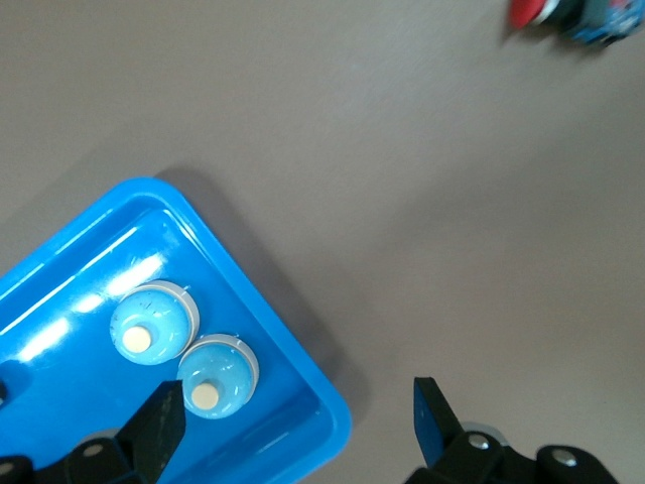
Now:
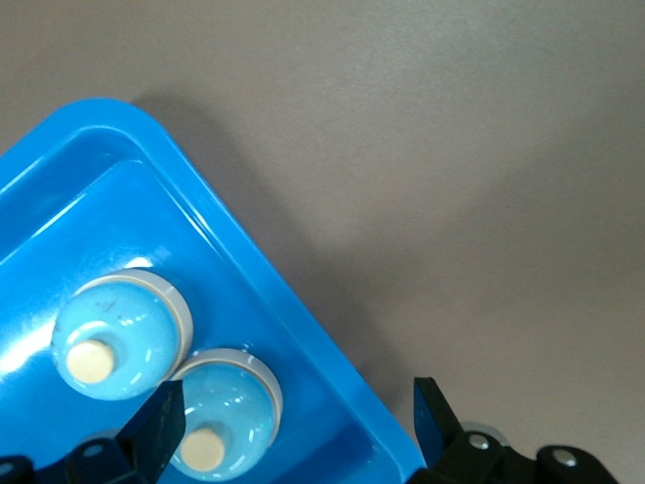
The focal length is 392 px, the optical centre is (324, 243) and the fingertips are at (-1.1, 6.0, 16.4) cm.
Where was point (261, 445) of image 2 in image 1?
[243, 397]
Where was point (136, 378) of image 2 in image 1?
[163, 351]
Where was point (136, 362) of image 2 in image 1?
[164, 341]
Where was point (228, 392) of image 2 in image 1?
[222, 362]
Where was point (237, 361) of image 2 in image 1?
[229, 342]
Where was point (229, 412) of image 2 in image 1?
[223, 374]
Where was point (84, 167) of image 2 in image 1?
[130, 215]
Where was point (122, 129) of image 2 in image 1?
[156, 195]
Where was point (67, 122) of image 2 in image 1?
[120, 193]
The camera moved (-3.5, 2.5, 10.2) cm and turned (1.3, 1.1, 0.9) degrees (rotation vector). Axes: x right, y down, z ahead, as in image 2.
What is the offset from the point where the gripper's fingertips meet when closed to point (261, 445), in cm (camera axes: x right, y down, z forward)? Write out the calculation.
Match in image 1: (243, 397)
Lens distortion: small
Corrected for the turn = (243, 397) rotated by (-1.3, -1.1, -0.9) degrees = (237, 409)
Parallax in y = 409 - 445 = -36 px
Pixels from centre = 409 - 243 = 166 px
Depth = (focal length × move down - pixels from centre × move ahead) / parallax = (392 × 2.5 - 166 × 10.2) / (-36) = (980 - 1693.2) / (-36) = -713.2 / (-36) = 19.8 cm
Right of the camera = (x - centre x) × depth / focal length = (261 - 324) × 19.8 / 392 = -3.2 cm
Down from the camera = (y - centre y) × depth / focal length = (445 - 243) × 19.8 / 392 = 10.2 cm
From the fingertips = (right, down, depth) - fingertips = (-3.2, 10.2, 19.8) - (-1.1, 6.0, 16.4) = (-2.1, 4.2, 3.4) cm
Would closing now pinch that exact spot? no
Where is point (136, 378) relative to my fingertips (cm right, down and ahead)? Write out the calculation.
Match in image 1: (163, 351)
Lens distortion: small
Corrected for the turn = (163, 351) rotated by (-1.3, -1.1, -0.9) degrees = (155, 364)
Parallax in x = 155 - 136 = 19 px
Pixels from centre = 155 - 324 = -169 px
Depth = (focal length × move right - pixels from centre × move ahead) / parallax = (392 × (-3.5) - (-169) × 10.2) / 19 = (-1372 - (-1723.8)) / 19 = 351.8 / 19 = 18.5 cm
Right of the camera = (x - centre x) × depth / focal length = (136 - 324) × 18.5 / 392 = -8.9 cm
Down from the camera = (y - centre y) × depth / focal length = (378 - 243) × 18.5 / 392 = 6.4 cm
From the fingertips = (right, down, depth) - fingertips = (-8.9, 6.4, 18.5) - (-1.1, 6.0, 16.4) = (-7.8, 0.4, 2.1) cm
Would closing now pinch that exact spot? no
